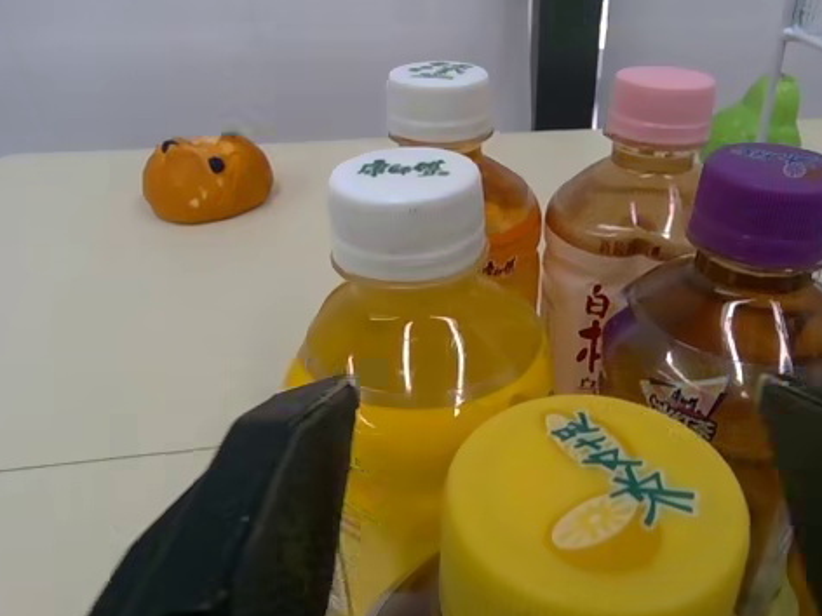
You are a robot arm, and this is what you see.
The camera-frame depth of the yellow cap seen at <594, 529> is 0.076 m.
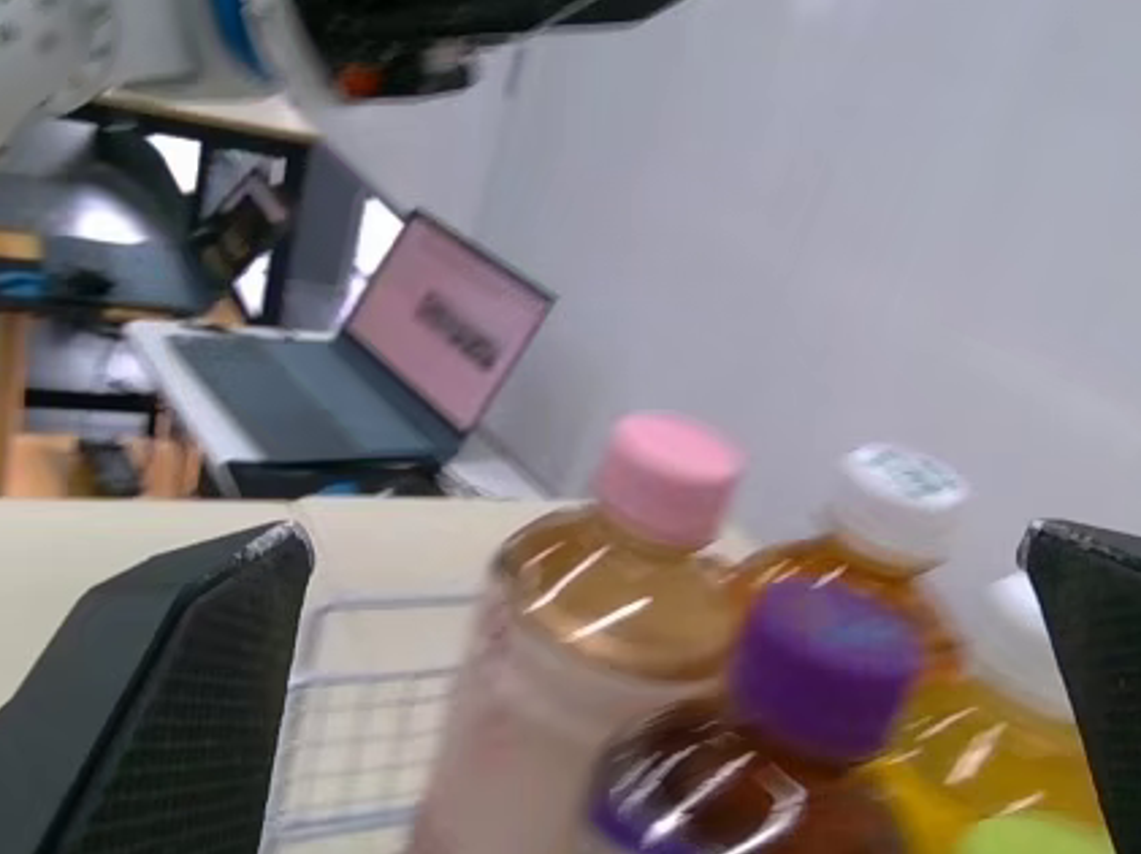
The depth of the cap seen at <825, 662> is 0.178 m.
